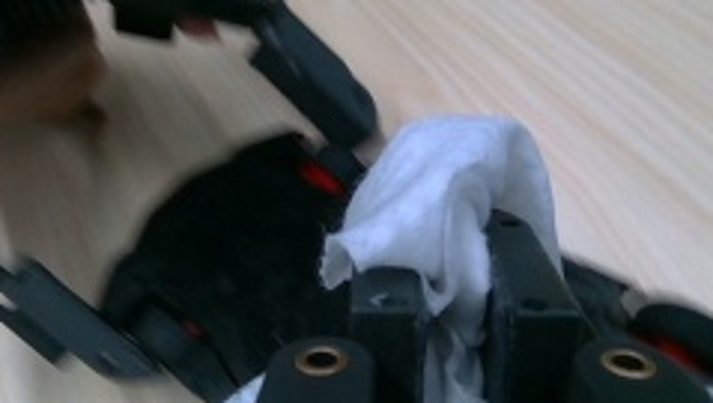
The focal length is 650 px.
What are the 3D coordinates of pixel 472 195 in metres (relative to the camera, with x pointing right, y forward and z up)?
(0.017, 0.095, 0.001)

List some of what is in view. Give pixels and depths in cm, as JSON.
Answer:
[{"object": "white wet wipe", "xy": [457, 210], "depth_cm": 9.2}]

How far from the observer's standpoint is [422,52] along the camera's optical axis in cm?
23.3

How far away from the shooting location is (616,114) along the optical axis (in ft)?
0.666

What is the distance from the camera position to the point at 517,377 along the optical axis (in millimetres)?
73

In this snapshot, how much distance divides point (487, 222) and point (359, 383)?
40mm

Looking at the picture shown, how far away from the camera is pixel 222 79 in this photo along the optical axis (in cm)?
23.8

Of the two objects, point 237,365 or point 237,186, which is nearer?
point 237,365

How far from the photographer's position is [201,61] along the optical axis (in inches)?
9.66

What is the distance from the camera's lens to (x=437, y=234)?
8.8 cm

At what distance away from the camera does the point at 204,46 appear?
25.1cm

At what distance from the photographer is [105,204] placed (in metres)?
0.206

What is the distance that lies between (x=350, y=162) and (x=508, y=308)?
0.108m

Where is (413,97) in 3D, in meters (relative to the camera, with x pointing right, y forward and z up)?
(0.019, 0.220, 0.035)

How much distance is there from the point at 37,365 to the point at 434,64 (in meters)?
0.155

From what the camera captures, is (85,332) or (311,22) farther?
(311,22)

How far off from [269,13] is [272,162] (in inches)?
1.52

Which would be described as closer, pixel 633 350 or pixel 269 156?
pixel 633 350
